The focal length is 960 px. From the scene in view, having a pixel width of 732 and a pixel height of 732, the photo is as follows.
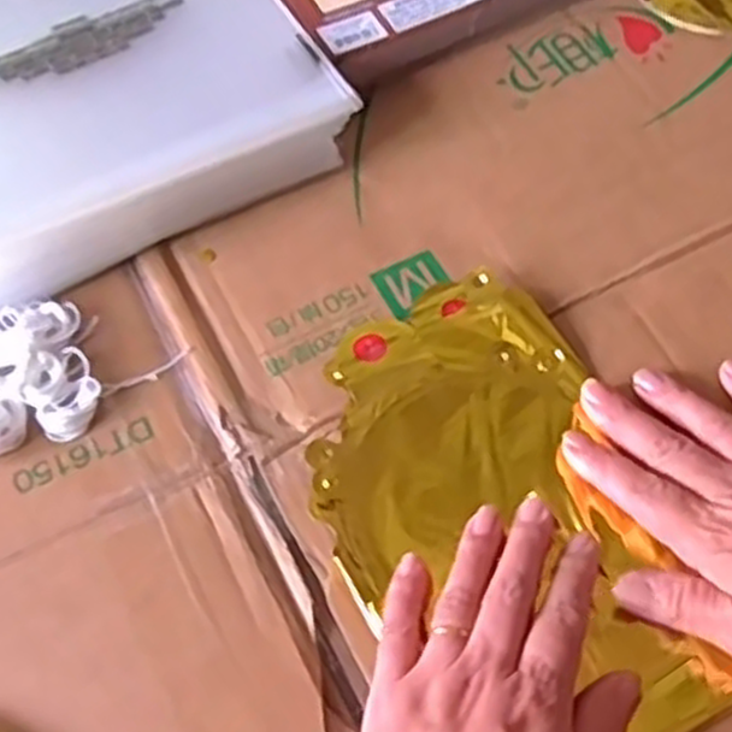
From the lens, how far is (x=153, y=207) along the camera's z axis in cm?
50.0

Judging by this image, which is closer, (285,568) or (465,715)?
(465,715)

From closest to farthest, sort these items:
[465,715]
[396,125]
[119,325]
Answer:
[465,715] → [119,325] → [396,125]

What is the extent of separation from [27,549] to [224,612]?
0.097 metres

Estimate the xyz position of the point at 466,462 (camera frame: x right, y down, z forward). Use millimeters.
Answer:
(44, 43, 413)

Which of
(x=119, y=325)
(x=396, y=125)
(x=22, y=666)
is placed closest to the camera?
(x=22, y=666)

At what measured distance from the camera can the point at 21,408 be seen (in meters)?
0.460

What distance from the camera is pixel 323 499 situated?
1.344ft

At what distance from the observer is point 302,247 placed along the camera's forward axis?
50.1 cm

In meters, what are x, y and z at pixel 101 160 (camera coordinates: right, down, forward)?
(-0.128, -0.098, 0.512)

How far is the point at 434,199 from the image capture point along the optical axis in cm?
50.4

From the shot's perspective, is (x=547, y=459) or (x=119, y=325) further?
(x=119, y=325)

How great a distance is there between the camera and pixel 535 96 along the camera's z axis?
54.0 centimetres

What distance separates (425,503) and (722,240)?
19.7 cm

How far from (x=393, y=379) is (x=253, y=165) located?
141mm

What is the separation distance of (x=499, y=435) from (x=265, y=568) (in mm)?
116

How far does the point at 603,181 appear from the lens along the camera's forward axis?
0.498m

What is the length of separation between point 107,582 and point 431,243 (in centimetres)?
22.2

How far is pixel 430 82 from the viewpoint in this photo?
1.815 feet

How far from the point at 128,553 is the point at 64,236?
16.2 cm

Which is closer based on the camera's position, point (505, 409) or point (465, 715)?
point (465, 715)

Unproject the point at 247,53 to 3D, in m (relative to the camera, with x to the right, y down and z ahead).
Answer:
(-0.060, -0.160, 0.547)

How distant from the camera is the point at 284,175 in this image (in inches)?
20.24
